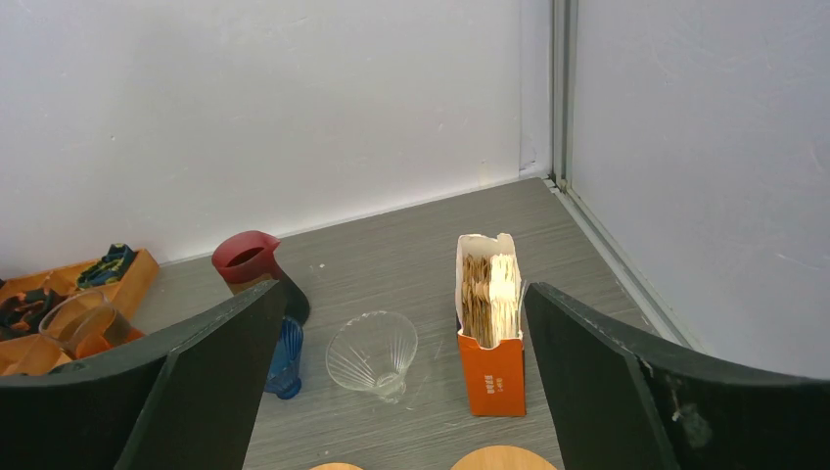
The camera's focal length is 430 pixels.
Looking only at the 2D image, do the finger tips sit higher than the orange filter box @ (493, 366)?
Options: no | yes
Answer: yes
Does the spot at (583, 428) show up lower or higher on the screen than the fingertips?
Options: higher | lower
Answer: lower
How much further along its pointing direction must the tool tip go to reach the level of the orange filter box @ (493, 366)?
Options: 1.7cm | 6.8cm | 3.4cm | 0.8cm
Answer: 6.8cm
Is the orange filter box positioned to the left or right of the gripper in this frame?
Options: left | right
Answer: right
